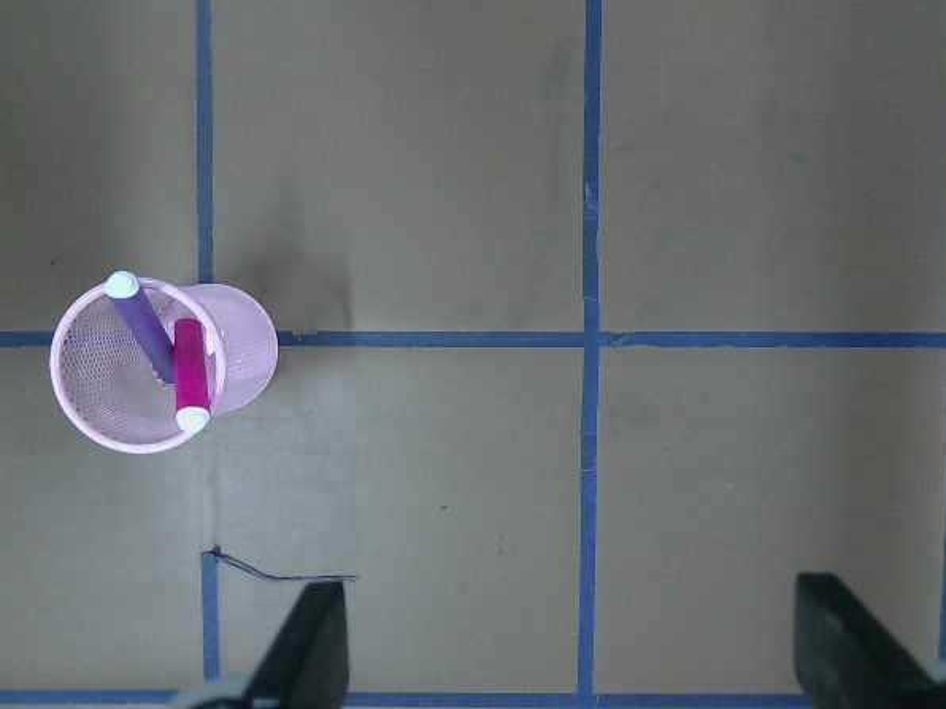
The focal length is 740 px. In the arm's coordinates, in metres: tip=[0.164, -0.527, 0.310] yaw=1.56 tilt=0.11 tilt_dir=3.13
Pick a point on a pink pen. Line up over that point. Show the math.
Pink pen: pixel (188, 359)
Spot straight below the gripper: (532, 419)
Offset right in the image ≈ -0.178 m
Offset up in the image ≈ 0.046 m
Image right, in the arm's axes = (cos(yaw), sin(yaw)) = (cos(1.56), sin(1.56)) = (0.011, 1.000)
Image up, in the arm's axes = (-sin(yaw), cos(yaw)) = (-1.000, 0.011)
Move = offset right * image right + offset up * image up = -0.178 * (0.011, 1.000) + 0.046 * (-1.000, 0.011) = (-0.048, -0.177) m
Target = tip + move = (0.164, -0.527) + (-0.048, -0.177) = (0.116, -0.704) m
Length of the move = sqrt((-0.048)^2 + (-0.177)^2) = 0.183 m
Lined up to begin with (within 0.02 m)? 0.183 >= 0.02, so no
